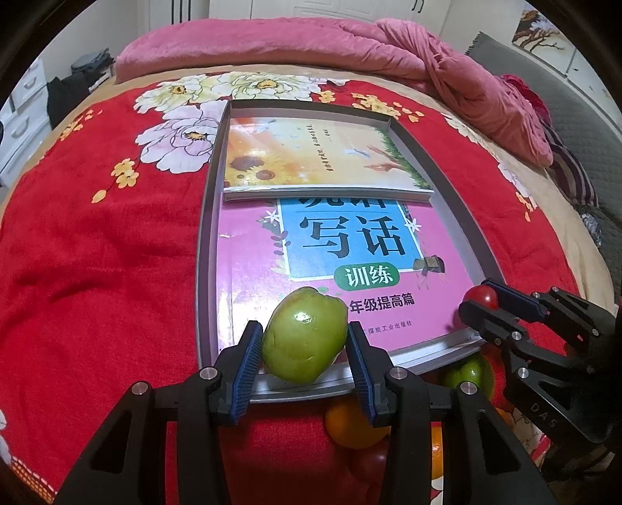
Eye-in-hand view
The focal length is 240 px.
1. Which of the pink workbook @ [342, 267] and the shallow grey tray @ [204, 248] is at the greater distance from the camera?
pink workbook
2. Tell me how wide the green apple @ [304, 340] is. Use millimeters. Just the number.
36
3. Depth estimate for the green apple @ [304, 340], please. Use millimeters. Just the number.
99
